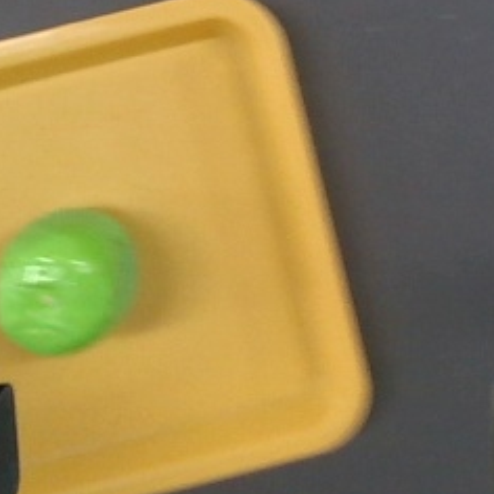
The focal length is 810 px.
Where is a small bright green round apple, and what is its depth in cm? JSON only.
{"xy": [65, 279], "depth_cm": 40.9}
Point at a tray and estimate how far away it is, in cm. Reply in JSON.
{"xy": [153, 114], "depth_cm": 46.1}
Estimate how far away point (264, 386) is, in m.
0.477
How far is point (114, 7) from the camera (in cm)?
45.5
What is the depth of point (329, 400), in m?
0.461
